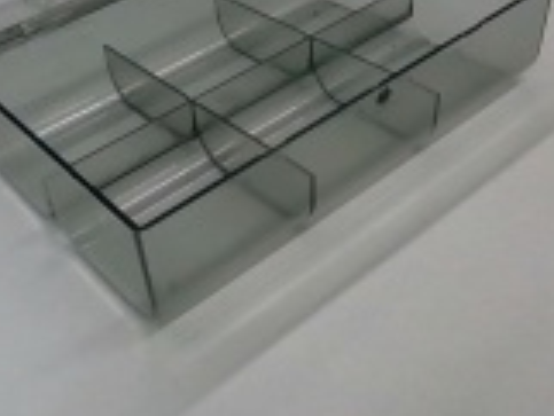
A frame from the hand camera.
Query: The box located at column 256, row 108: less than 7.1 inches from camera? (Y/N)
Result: N.
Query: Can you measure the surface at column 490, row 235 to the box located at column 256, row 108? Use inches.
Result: 4.0 inches.
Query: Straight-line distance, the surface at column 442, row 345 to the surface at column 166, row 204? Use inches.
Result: 4.1 inches.
